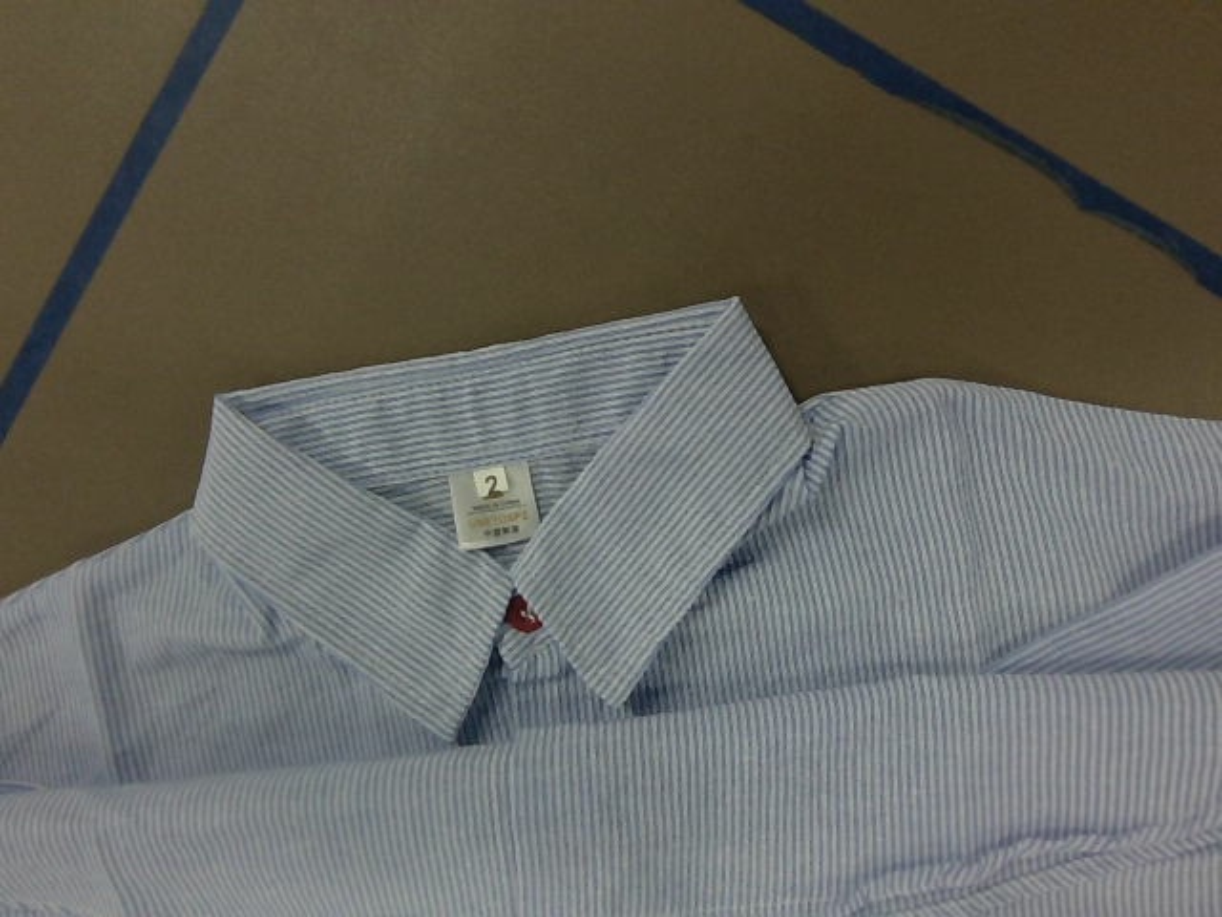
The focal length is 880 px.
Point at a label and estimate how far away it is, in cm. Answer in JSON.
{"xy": [493, 497], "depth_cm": 27.1}
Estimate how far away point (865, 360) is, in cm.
26.4
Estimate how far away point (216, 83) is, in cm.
27.7
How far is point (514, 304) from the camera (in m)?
0.273
